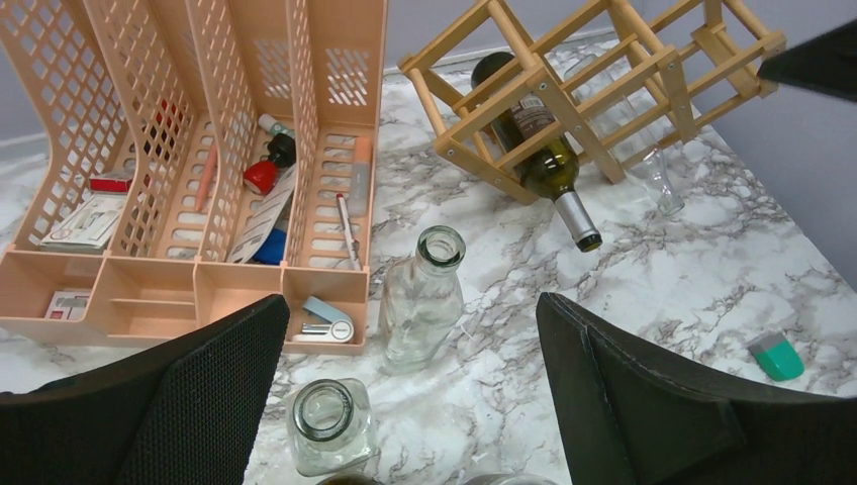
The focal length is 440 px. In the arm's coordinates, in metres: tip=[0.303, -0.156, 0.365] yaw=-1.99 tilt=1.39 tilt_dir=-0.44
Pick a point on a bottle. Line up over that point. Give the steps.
Bottle: at (420, 293)
Going straight down, the gripper lands at: (370, 433)
Gap right in the picture ~ 0.023 m
Gap up in the picture ~ 0.065 m
Picture right, in the arm's axes = (cos(yaw), sin(yaw)) = (cos(-1.99), sin(-1.99)) = (-0.407, -0.913)
Picture up, in the arm's axes = (-sin(yaw), cos(yaw)) = (0.913, -0.407)
Move = gap right * picture right + gap up * picture up = 0.023 * (-0.407, -0.913) + 0.065 * (0.913, -0.407) = (0.050, -0.047) m
New position = tip + move = (0.303, -0.156) + (0.050, -0.047) = (0.353, -0.203) m
Length of the move = sqrt(0.050**2 + (-0.047)**2) = 0.069 m
Lined up already (within 0.02 m)? 0.069 >= 0.02, so no
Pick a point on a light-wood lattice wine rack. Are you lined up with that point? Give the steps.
Light-wood lattice wine rack: at (528, 76)
Going straight down, the gripper lands at: (370, 433)
Gap right in the picture ~ 0.112 m
Gap up in the picture ~ 0.267 m
Picture right, in the arm's axes = (cos(yaw), sin(yaw)) = (cos(-1.99), sin(-1.99)) = (-0.407, -0.913)
Picture up, in the arm's axes = (-sin(yaw), cos(yaw)) = (0.913, -0.407)
Move = gap right * picture right + gap up * picture up = 0.112 * (-0.407, -0.913) + 0.267 * (0.913, -0.407) = (0.198, -0.211) m
New position = tip + move = (0.303, -0.156) + (0.198, -0.211) = (0.501, -0.367) m
Length of the move = sqrt(0.198**2 + (-0.211)**2) = 0.289 m
Lined up (within 0.02 m)? 0.289 >= 0.02, so no
